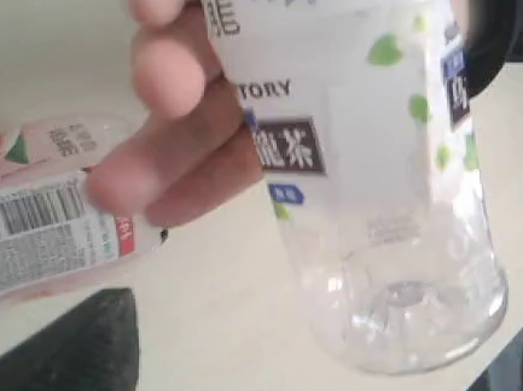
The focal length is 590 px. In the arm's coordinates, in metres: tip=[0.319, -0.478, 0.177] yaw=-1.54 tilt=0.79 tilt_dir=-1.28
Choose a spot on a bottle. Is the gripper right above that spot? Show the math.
Bottle: at (28, 235)
Spot straight below the gripper: (90, 222)
Error right in the picture ≈ -0.019 m
Error up in the picture ≈ -0.001 m
Picture right, in the arm's axes = (cos(yaw), sin(yaw)) = (cos(-1.54), sin(-1.54)) = (0.031, -1.000)
Picture up, in the arm's axes = (-sin(yaw), cos(yaw)) = (1.000, 0.031)
Move = error right · picture right + error up · picture up = -0.019 · (0.031, -1.000) + (-0.001) · (1.000, 0.031) = (-0.002, 0.019) m
New position = tip + move = (0.319, -0.478) + (-0.002, 0.019) = (0.317, -0.459) m
Length of the move = √((-0.002)² + 0.019²) = 0.019 m
Lined up (within 0.02 m)? 0.019 < 0.02, so yes
